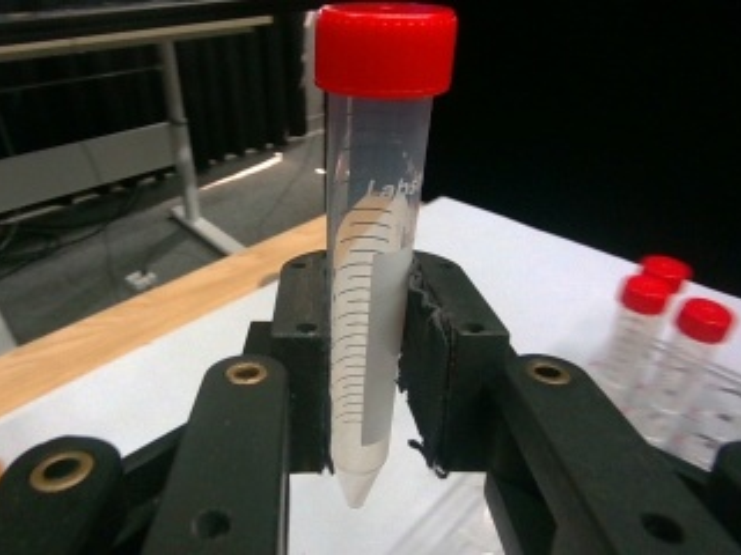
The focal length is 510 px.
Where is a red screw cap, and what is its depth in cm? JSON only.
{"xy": [385, 42], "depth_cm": 6.7}
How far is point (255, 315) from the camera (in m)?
0.430
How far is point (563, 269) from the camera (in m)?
0.483
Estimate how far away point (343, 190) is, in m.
0.075
